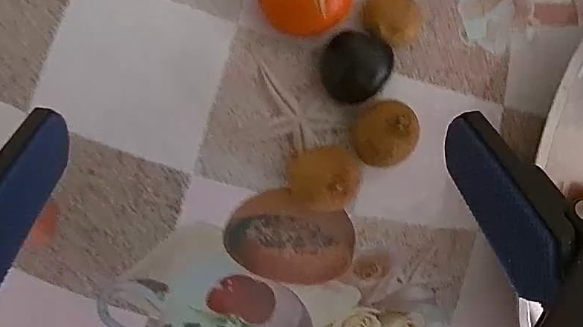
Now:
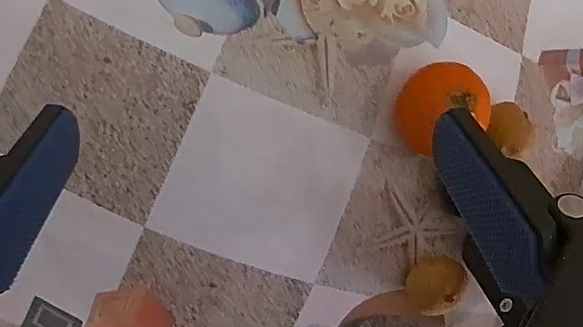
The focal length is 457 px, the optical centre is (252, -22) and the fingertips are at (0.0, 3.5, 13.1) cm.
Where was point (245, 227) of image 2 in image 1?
[117, 111]
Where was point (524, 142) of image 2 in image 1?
[407, 21]
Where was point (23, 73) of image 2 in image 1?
out of view
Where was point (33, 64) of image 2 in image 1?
out of view
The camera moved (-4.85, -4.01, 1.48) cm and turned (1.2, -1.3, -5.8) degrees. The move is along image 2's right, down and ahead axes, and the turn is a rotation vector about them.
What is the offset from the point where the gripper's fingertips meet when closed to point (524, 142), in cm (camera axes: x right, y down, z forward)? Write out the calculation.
In image 1: (407, 21)
Lens distortion: too large to triangulate
Depth ≈ 15.1 cm
Right of the camera ≈ 10.9 cm
Down from the camera ≈ 6.6 cm
From the fingertips = (right, down, depth) - fingertips = (10.9, 6.6, 15.1) - (0.0, 3.5, 13.1) = (10.9, 3.1, 2.0) cm
Would closing now pinch that exact spot? no
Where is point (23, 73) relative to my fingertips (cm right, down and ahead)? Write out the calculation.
In image 1: out of view, so can't triangulate
Depth ≈ 14.5 cm
Right of the camera ≈ -8.1 cm
Down from the camera ≈ 3.3 cm
From the fingertips = (right, down, depth) - fingertips = (-8.1, 3.3, 14.5) - (0.0, 3.5, 13.1) = (-8.1, -0.2, 1.4) cm
Would closing now pinch that exact spot? no
